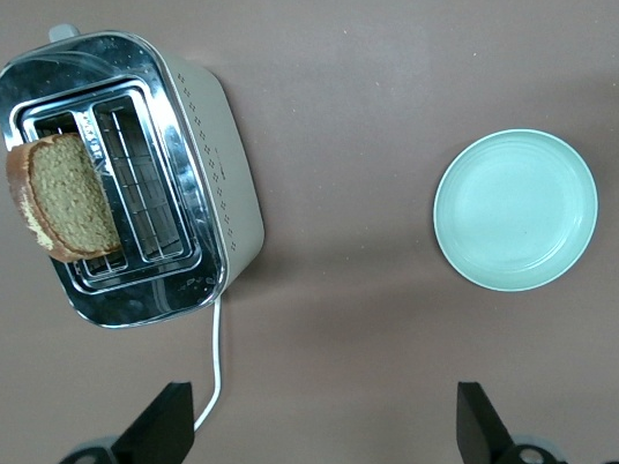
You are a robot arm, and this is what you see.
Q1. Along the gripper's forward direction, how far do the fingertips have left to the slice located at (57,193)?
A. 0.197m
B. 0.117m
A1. A

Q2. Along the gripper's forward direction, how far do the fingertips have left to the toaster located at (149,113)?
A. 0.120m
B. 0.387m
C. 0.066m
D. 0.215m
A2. D

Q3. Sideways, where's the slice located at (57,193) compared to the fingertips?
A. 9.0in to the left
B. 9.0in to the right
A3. A

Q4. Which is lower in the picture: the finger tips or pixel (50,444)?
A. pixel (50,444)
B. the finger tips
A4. A

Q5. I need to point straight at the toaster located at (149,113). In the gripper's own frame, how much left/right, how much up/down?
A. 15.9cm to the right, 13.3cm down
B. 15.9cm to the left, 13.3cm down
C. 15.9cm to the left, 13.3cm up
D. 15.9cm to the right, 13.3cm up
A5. C

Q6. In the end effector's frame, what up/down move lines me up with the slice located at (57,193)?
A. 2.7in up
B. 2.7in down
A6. A

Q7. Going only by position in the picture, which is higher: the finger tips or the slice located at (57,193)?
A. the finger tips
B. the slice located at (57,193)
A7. B

